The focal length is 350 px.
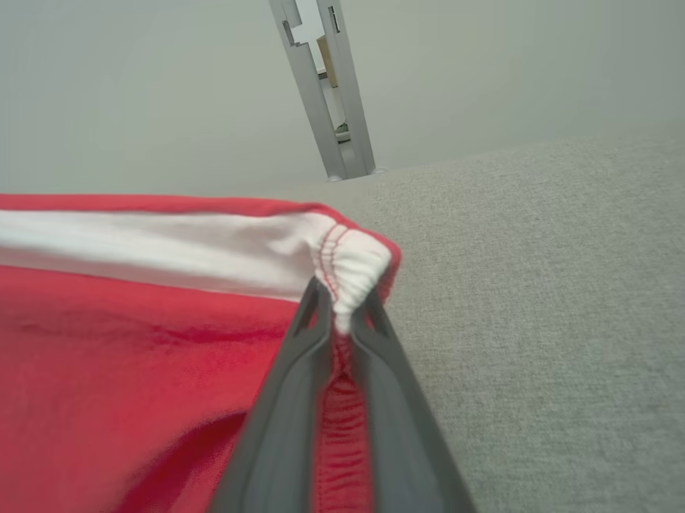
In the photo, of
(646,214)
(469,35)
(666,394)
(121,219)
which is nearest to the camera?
(121,219)

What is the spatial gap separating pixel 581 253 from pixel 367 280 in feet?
0.543

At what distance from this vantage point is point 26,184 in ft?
2.472

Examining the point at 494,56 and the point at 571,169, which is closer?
the point at 571,169

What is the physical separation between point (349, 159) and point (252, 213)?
57.8 centimetres

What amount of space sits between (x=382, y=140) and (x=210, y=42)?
32.1cm

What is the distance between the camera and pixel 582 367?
149 millimetres

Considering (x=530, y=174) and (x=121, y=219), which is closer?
(x=121, y=219)

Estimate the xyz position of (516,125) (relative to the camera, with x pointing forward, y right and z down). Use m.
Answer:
(0.576, 0.282, -0.213)

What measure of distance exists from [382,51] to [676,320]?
51.0 cm

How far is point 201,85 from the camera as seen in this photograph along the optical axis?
58.7 centimetres

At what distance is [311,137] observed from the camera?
24.78 inches

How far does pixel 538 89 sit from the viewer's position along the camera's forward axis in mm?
540

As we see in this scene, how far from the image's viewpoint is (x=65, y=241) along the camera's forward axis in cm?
11.6

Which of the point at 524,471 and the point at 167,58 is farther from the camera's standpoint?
the point at 167,58

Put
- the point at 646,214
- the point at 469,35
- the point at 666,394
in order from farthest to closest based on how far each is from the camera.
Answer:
the point at 469,35
the point at 646,214
the point at 666,394

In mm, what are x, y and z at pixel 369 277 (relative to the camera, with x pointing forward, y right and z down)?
(89, 7, 5)

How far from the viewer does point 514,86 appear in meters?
0.541

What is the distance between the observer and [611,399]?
0.137 metres

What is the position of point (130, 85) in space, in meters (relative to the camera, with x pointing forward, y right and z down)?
(0.599, -0.375, -0.304)

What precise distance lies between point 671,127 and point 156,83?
69.4 cm

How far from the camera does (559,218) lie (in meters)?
0.223

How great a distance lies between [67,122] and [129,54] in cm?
21.5
